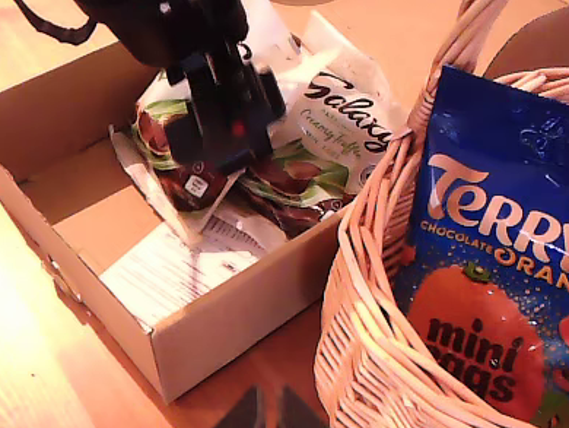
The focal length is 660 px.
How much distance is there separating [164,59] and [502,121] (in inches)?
5.74

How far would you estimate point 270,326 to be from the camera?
13.69 inches

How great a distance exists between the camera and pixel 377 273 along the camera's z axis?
0.245 meters

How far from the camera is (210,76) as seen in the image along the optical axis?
1.013ft

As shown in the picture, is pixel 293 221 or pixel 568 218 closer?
pixel 568 218

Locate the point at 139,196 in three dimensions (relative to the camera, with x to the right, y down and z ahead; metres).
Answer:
(-0.093, -0.011, 0.423)

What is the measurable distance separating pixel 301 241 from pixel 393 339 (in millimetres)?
94

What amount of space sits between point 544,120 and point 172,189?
0.648 feet

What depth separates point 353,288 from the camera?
0.244 meters

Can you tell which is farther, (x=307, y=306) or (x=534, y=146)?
(x=307, y=306)

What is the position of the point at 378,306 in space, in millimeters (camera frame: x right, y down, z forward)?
(34, 33, 236)

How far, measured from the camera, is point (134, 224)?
1.333 feet

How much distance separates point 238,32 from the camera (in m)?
0.306

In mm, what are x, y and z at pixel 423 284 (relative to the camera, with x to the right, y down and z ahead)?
(59, 30, 281)

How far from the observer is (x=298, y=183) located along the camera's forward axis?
1.276 feet

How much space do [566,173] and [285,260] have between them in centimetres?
12.6

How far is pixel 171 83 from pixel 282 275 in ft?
0.342

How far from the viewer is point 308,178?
0.392 m

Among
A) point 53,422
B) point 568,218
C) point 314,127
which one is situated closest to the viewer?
point 568,218

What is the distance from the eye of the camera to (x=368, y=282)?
24.4 centimetres

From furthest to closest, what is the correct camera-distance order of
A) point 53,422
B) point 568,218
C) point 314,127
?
point 314,127
point 53,422
point 568,218

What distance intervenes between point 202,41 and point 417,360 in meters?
0.166

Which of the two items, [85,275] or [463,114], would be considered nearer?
[463,114]
